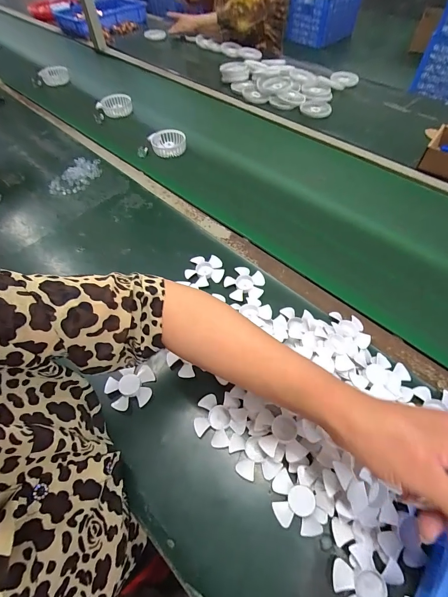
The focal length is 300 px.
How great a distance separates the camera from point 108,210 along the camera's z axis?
657 millimetres

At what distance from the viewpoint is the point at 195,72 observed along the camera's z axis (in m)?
1.045

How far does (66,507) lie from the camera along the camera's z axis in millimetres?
253

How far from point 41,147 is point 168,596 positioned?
3.968 feet

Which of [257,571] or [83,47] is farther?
[83,47]

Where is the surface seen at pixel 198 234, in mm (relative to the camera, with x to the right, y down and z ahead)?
(-51, -132, 615)

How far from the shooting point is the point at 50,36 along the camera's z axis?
1.262 metres

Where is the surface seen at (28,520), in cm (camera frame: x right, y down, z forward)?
(-15.2, 17.2, 23.3)

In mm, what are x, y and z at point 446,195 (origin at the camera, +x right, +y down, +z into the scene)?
(490, -227, 661)

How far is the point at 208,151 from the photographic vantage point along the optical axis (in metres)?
0.790

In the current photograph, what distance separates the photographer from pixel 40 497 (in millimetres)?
244

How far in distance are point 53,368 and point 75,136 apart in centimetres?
78.3

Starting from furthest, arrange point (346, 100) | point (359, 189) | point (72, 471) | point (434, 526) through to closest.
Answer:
point (346, 100), point (359, 189), point (72, 471), point (434, 526)

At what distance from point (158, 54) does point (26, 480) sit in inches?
55.16

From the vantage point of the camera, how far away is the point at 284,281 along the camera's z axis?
546mm

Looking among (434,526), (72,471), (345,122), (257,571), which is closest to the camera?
(434,526)

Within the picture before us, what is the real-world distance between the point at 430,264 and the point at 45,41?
1.659 meters

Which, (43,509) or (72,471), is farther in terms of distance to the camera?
(72,471)

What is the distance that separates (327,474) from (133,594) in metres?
0.764

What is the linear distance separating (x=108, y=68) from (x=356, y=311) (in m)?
1.224

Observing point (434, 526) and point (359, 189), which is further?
point (359, 189)

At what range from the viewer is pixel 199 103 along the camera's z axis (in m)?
0.966

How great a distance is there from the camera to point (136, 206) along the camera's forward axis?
669 mm
